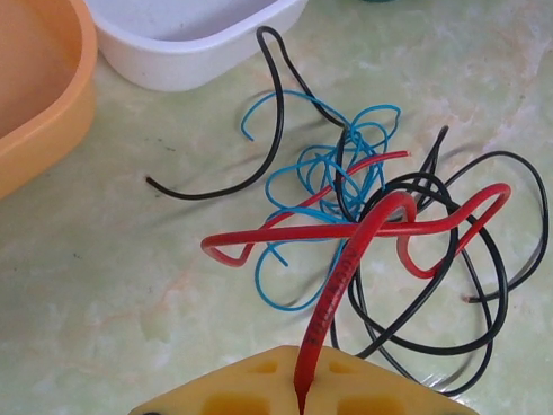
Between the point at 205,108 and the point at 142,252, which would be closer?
the point at 142,252

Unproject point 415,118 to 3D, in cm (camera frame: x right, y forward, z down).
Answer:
(9.9, 31.1, -6.3)

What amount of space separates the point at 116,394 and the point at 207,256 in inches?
3.26

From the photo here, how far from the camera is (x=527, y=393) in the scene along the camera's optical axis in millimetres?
273

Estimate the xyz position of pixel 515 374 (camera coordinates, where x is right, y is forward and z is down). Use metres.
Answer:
(0.153, 0.274, 0.107)

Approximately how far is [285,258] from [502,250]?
0.154m

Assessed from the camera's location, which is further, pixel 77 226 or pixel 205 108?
pixel 205 108

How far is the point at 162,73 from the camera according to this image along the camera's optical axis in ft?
0.791

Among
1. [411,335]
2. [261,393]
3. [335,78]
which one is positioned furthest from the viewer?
[335,78]

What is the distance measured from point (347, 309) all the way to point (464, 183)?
12.7 cm

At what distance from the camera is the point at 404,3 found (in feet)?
1.112

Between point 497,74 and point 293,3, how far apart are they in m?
0.196

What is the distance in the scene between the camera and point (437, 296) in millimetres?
278

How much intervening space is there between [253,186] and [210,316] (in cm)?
8.0

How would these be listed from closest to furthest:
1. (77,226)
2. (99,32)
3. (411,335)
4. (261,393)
(261,393), (99,32), (77,226), (411,335)

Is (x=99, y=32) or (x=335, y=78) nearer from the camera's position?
(x=99, y=32)

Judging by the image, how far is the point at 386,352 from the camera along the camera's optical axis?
0.261m

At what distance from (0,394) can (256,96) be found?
0.697ft

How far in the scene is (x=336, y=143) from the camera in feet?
0.956

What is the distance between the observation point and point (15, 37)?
10.09 inches

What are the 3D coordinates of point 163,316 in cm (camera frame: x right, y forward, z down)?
(-6.0, 24.1, 5.8)

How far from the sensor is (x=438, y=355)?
26.7 cm

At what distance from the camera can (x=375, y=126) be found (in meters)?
0.302
